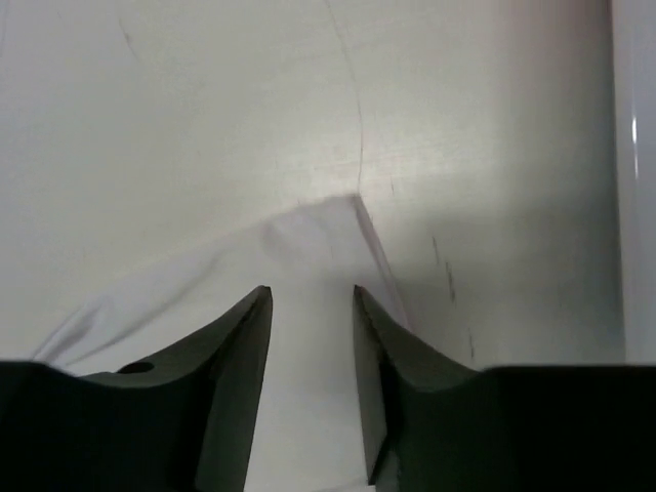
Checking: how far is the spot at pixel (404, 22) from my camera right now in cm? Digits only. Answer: 19.8
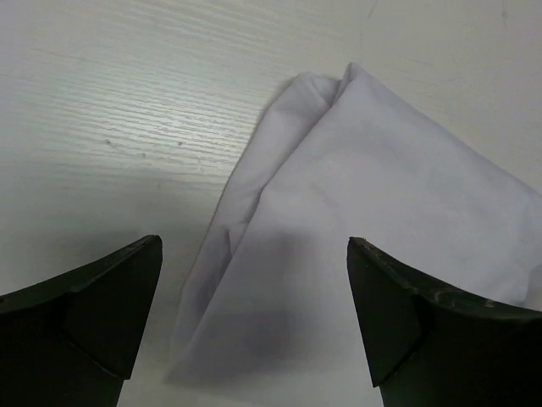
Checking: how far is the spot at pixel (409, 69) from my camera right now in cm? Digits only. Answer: 22.5
